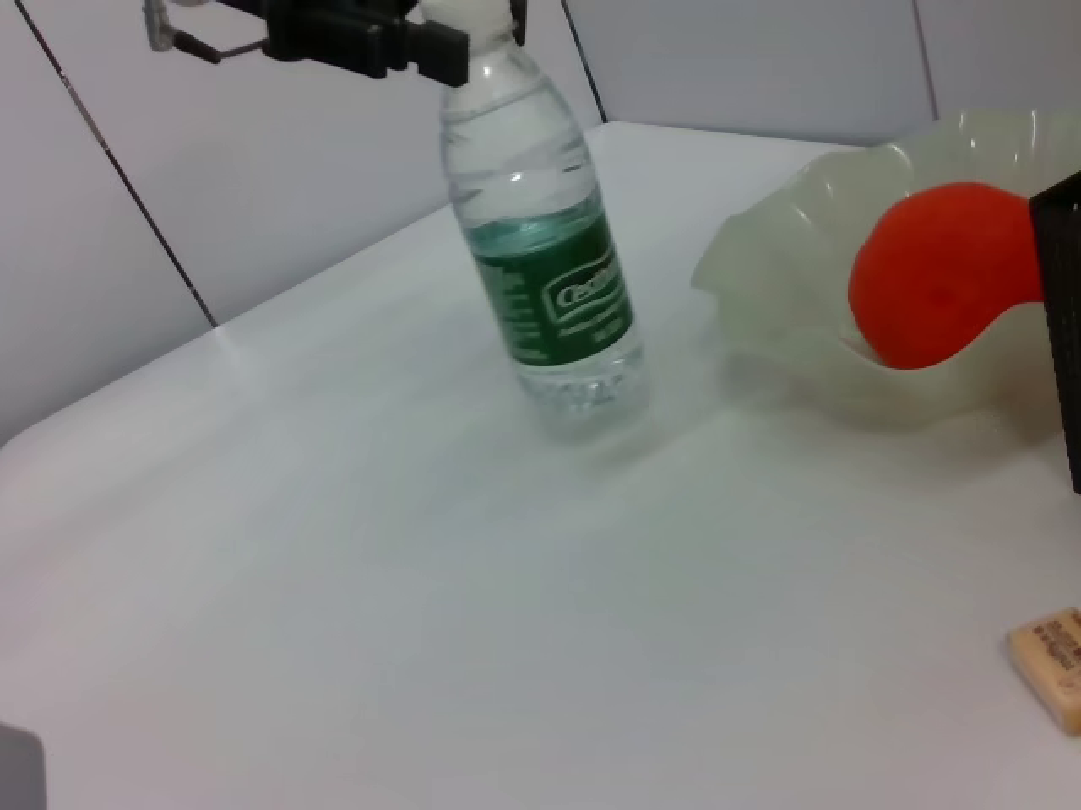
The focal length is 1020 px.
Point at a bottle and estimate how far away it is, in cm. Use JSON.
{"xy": [527, 203], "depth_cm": 41.4}
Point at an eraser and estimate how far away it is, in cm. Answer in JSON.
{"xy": [1044, 648], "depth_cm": 28.9}
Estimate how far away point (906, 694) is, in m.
0.31
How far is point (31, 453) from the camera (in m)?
0.78
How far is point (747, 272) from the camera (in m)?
0.49
